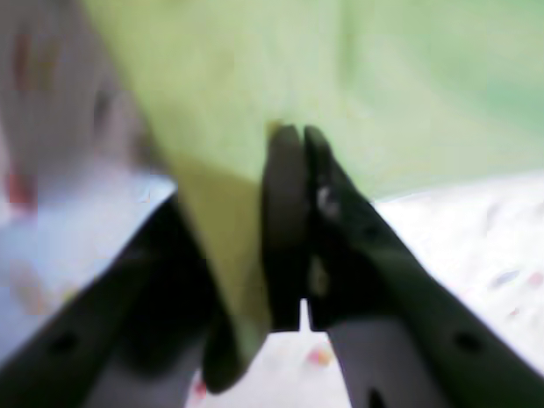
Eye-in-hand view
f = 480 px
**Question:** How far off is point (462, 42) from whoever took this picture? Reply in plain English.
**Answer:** 0.153 m, roughly.

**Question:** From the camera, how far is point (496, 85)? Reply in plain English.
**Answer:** It's about 0.165 m away.

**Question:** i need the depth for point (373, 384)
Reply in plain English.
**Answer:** Roughly 0.082 m from the viewpoint.

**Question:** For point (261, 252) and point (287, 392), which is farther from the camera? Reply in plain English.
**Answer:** Point (287, 392), I'd say.

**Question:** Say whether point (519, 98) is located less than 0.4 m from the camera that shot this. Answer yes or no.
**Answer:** Yes.

